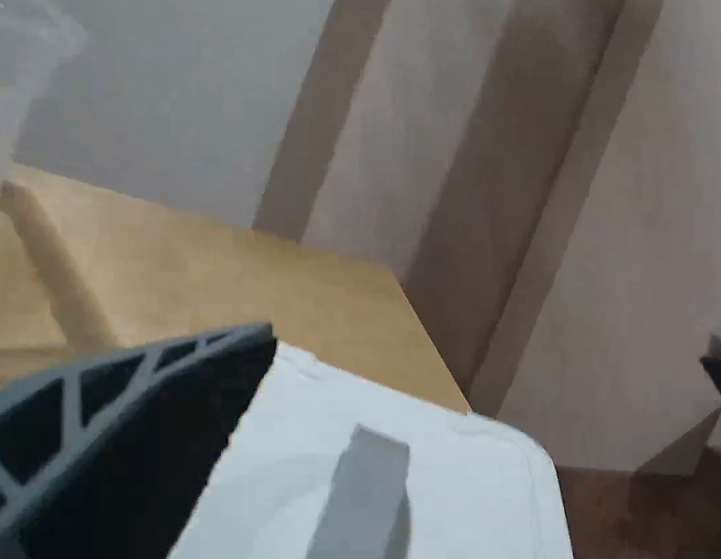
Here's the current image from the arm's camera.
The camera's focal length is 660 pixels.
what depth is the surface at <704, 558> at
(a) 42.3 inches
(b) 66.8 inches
b

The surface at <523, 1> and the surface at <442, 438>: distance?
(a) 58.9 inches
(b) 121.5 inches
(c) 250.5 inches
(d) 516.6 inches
a

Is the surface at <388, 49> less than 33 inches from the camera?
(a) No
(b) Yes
a

